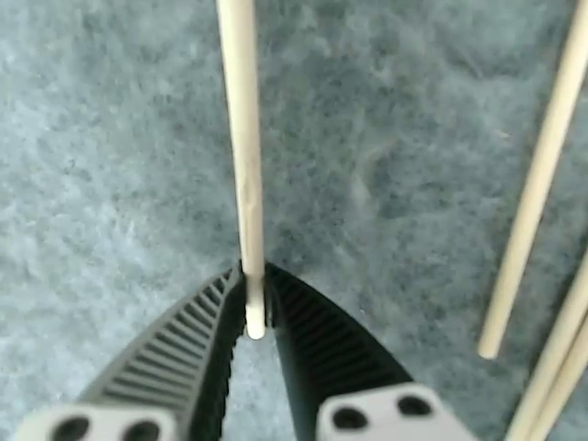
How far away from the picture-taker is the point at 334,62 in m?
0.098

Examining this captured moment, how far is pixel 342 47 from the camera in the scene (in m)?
0.097

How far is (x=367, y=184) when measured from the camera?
11.1 centimetres

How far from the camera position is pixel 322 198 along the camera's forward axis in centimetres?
11.3

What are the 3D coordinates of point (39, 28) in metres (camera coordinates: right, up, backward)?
(-0.057, 0.044, -0.097)

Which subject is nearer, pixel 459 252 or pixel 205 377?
pixel 205 377

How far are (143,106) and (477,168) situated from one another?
0.283 ft

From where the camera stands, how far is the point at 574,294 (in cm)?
12.1

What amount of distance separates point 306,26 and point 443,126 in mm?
41

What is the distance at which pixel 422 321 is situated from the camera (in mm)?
130

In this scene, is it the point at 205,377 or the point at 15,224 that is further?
the point at 15,224

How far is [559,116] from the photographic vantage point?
10.0 cm

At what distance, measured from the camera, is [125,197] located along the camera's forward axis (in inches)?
4.54

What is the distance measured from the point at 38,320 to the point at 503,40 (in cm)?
15.3

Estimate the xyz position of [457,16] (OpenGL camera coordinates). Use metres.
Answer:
(0.039, 0.045, -0.094)

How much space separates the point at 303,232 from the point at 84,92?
6.6 centimetres

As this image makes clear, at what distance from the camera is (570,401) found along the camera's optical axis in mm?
139

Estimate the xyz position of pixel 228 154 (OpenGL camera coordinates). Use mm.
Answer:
(-15, 17, -110)

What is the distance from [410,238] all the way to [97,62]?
0.303 ft

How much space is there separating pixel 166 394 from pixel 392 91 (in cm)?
8.3
